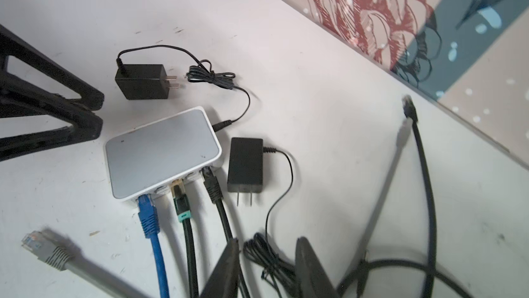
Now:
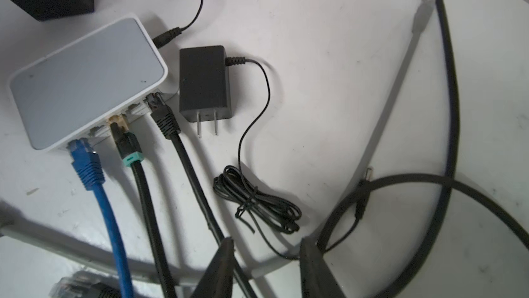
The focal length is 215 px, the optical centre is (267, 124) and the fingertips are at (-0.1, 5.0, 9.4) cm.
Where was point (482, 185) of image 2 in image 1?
[459, 278]
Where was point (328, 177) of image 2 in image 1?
[334, 254]
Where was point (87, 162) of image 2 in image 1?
[150, 214]
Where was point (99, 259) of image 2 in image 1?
out of view
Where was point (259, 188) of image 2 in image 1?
[280, 256]
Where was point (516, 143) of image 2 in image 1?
[482, 245]
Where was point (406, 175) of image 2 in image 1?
[397, 260]
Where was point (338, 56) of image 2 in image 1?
[342, 156]
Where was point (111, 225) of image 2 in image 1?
[161, 270]
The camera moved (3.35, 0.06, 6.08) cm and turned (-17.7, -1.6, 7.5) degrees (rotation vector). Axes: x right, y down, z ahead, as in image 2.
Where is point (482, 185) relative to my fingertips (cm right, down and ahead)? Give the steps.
Same point in image 1: (459, 278)
Lens distortion: small
With the camera's turn undone = (459, 278) rotated by (17.7, 1.6, -7.5) degrees = (456, 174)
Shift in x = 456 - 482 = -26 px
Pixels from centre = 456 - 267 = 189 px
Depth = (focal length × move right - pixels from centre × move ahead) / shift = (215 × 3.35 - 189 × 6.08) / (-26) = (720.25 - 1149.12) / (-26) = -428.87 / (-26) = 16.5 cm
Right of the camera ≈ 16.6 cm
Down from the camera ≈ 4.4 cm
From the fingertips = (right, down, depth) - fingertips = (16.6, 4.4, 16.5) - (-0.1, 5.0, 9.4) = (16.7, -0.6, 7.1) cm
Between the fingers? no
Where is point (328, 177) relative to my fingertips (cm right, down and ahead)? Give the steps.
Same point in image 1: (334, 254)
Lens distortion: small
With the camera's turn undone = (334, 254) rotated by (17.7, 1.6, -7.5) degrees = (343, 168)
Shift in x = 343 - 328 = 15 px
Pixels from centre = 343 - 267 = 76 px
Depth = (focal length × move right - pixels from centre × move ahead) / shift = (215 × 3.35 - 76 × 6.08) / 15 = (720.25 - 462.08) / 15 = 258.17 / 15 = 17.2 cm
Right of the camera ≈ 4.9 cm
Down from the camera ≈ 3.9 cm
From the fingertips = (right, down, depth) - fingertips = (4.9, 3.9, 17.2) - (-0.1, 5.0, 9.4) = (5.0, -1.1, 7.8) cm
Between the fingers? no
